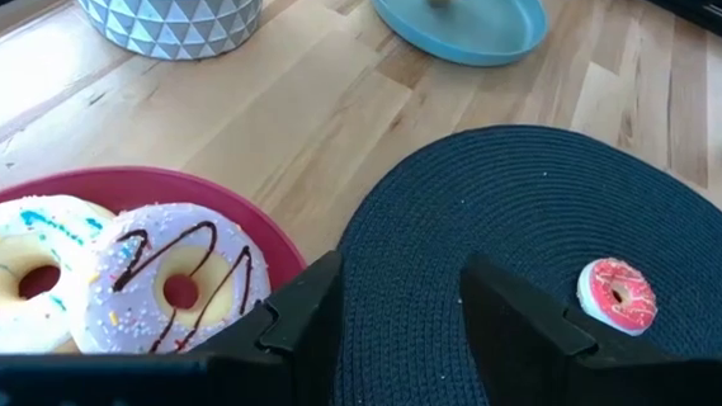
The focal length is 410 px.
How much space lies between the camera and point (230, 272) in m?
0.195

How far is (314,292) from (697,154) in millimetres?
447

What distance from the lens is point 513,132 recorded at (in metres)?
0.335

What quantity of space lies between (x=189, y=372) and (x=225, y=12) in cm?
30.0

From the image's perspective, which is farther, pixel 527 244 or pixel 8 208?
pixel 527 244

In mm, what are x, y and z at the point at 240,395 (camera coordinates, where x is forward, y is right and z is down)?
(39, -12, 18)

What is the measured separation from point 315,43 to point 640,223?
29.7 cm

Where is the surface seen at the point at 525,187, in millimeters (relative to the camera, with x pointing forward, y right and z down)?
(306, 124, -12)

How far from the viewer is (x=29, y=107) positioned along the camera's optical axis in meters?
0.256

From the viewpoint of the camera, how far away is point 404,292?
24.1cm

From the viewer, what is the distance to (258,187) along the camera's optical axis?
26.0 cm

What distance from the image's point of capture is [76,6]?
308mm

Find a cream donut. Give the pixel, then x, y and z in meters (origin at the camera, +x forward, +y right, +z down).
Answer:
[27,275], at (0.191, -0.154, 0.034)

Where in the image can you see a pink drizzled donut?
(171,287)

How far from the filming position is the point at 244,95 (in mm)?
299

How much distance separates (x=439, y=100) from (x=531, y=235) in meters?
0.133

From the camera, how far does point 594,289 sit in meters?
0.250

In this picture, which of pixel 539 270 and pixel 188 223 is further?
pixel 539 270

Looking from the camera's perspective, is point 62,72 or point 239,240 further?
point 62,72
